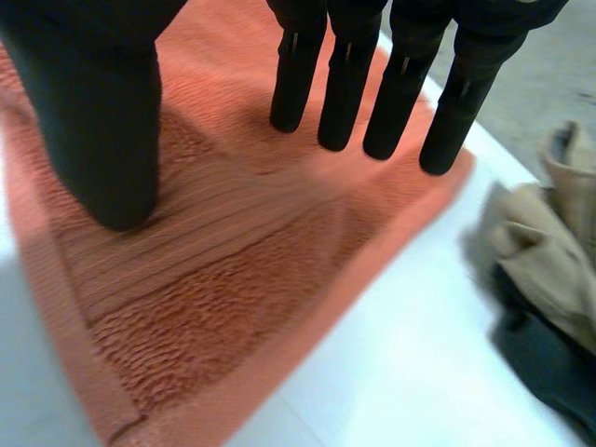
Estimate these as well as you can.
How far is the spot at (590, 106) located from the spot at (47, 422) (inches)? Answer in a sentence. A straight line from the spot at (590, 106) to the spot at (47, 422) would be 24.3 inches long.
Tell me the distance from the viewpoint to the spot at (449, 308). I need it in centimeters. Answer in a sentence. The camera sees the spot at (449, 308) at a depth of 19.6 centimeters.
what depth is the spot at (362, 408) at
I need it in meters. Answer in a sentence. In this image, the depth of the spot at (362, 408) is roughly 0.132 meters.
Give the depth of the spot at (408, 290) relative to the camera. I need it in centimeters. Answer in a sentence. Relative to the camera, the spot at (408, 290) sits at a depth of 18.5 centimeters.
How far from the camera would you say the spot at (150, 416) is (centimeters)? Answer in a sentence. Seen from the camera, the spot at (150, 416) lies at a depth of 9.1 centimeters.
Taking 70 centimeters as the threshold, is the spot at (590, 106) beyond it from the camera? nope
